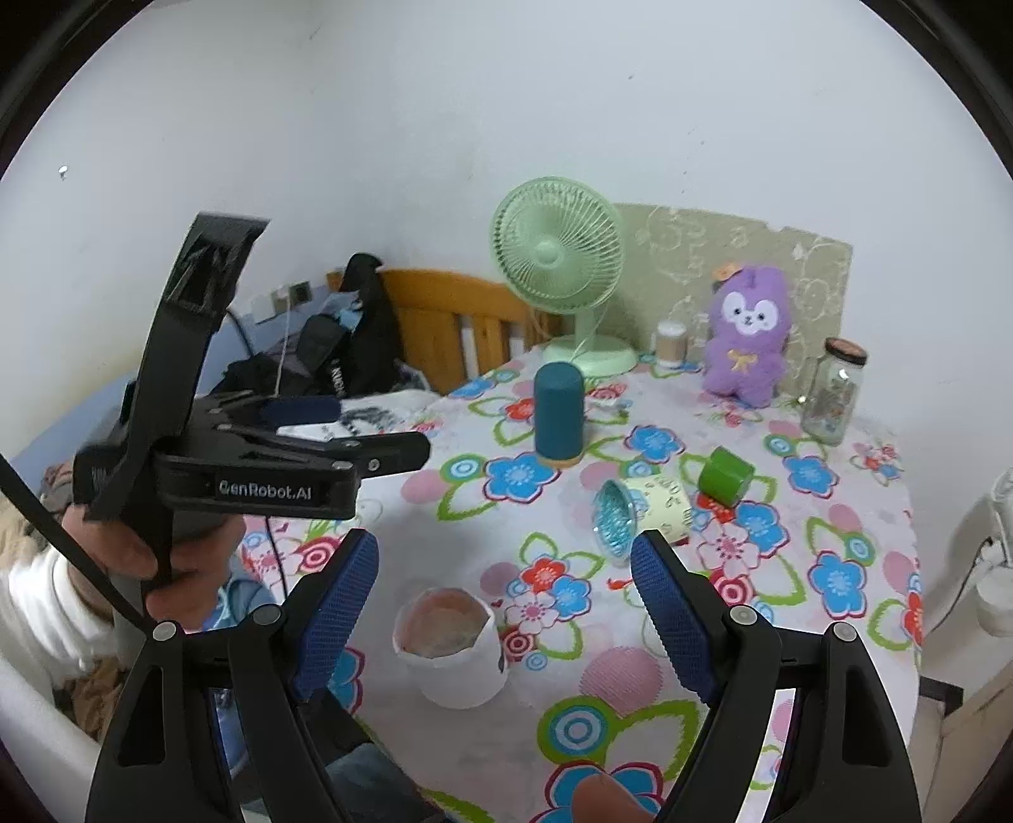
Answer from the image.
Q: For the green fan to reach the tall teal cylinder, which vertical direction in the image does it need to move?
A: Down
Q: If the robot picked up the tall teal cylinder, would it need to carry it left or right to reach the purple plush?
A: Right
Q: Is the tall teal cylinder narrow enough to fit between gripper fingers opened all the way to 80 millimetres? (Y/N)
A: Y
